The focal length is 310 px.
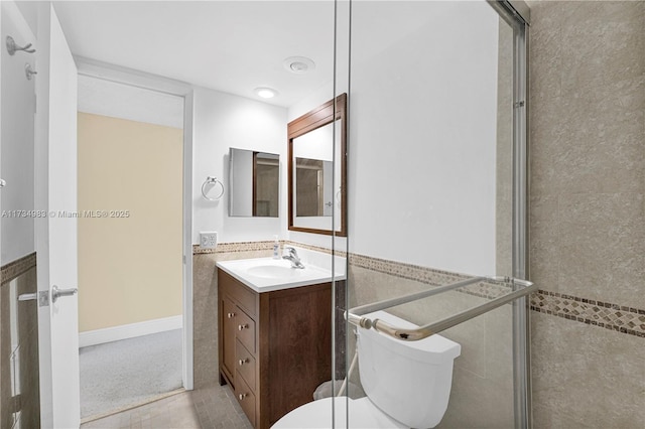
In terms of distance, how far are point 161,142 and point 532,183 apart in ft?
10.7

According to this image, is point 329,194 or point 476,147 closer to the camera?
point 476,147

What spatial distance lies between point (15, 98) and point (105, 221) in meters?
1.98

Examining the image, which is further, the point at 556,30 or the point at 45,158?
the point at 45,158

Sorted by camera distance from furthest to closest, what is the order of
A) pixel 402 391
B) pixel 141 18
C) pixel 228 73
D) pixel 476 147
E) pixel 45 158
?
pixel 228 73
pixel 141 18
pixel 45 158
pixel 476 147
pixel 402 391

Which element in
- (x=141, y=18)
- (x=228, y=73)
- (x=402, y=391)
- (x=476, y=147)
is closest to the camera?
(x=402, y=391)

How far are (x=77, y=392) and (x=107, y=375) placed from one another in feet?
2.61

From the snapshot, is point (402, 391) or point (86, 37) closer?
point (402, 391)

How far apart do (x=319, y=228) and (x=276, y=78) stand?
1.05 m

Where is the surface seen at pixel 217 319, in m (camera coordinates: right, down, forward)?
(-0.77, 0.77, 2.22)

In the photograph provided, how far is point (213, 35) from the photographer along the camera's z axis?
5.10 ft

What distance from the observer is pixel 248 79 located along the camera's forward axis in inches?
80.8

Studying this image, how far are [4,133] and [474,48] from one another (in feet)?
5.29

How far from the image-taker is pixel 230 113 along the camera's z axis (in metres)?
2.30

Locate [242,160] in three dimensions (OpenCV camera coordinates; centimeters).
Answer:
(-61, -41, 234)

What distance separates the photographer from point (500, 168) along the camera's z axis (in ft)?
2.98

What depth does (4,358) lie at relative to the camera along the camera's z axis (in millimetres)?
1108

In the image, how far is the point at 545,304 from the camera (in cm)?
92

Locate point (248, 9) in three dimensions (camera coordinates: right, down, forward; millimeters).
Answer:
(-330, -913, 1359)

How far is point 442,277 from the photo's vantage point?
768 millimetres

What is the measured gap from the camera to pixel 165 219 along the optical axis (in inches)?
126

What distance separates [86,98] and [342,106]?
9.15 feet

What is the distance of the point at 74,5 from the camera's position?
1.33m
